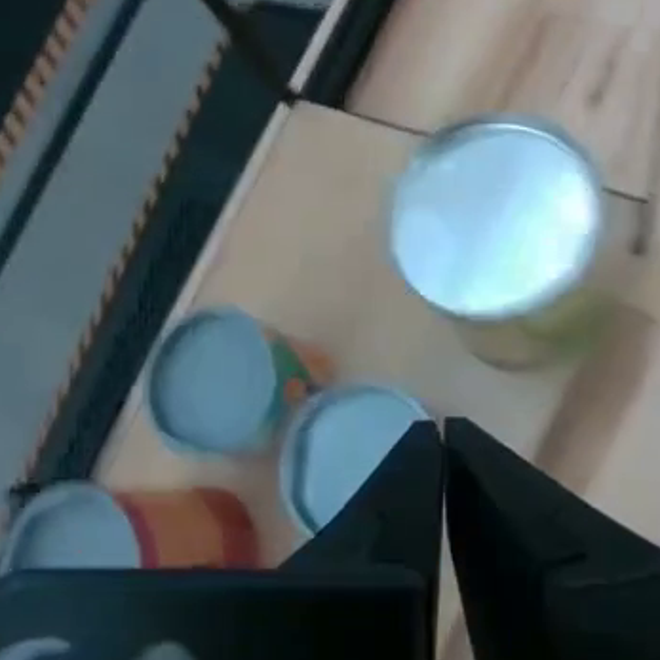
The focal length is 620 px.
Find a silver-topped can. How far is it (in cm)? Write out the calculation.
Location: (503, 257)
Edges: (440, 309), (592, 160)
Size in the image = sqrt((592 - 440)^2 + (309 - 160)^2) = 213 px
Real size ≈ 6.0 cm
Distance from the camera = focal length * real size / size in the image = 620 * 6.0 / 213 = 17.5 cm
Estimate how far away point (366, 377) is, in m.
0.29
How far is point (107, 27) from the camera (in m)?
1.70
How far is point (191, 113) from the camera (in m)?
1.52
